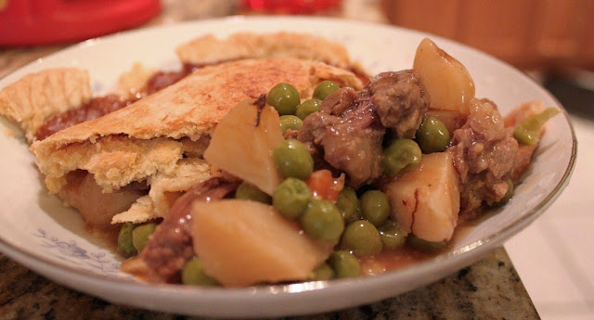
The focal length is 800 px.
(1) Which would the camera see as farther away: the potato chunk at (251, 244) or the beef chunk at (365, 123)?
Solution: The beef chunk is more distant.
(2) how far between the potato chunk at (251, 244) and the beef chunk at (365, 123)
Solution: ~56 millimetres
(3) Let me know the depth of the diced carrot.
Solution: Estimated at 232 millimetres.
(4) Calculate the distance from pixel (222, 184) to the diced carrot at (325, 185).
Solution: Around 31 millimetres.
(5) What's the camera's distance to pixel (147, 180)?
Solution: About 266 millimetres.
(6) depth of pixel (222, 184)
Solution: The depth is 239 millimetres.
